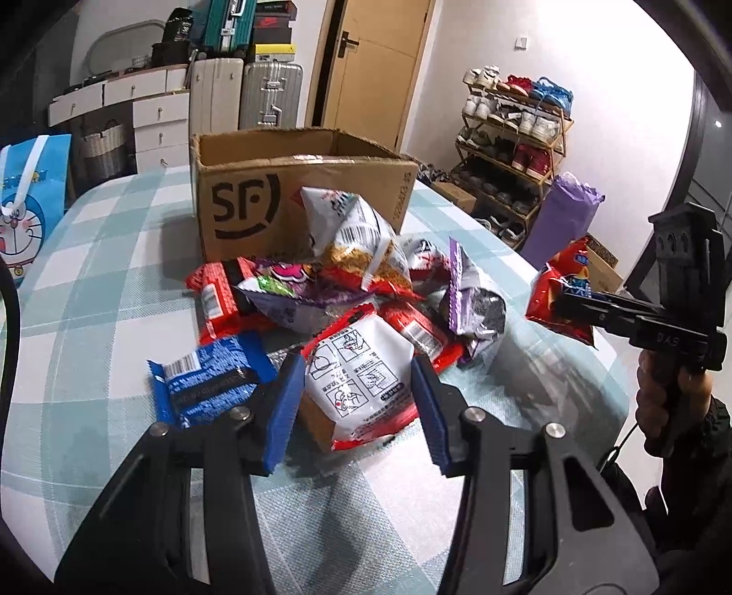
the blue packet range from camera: 6.9in
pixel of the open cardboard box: (290, 205)
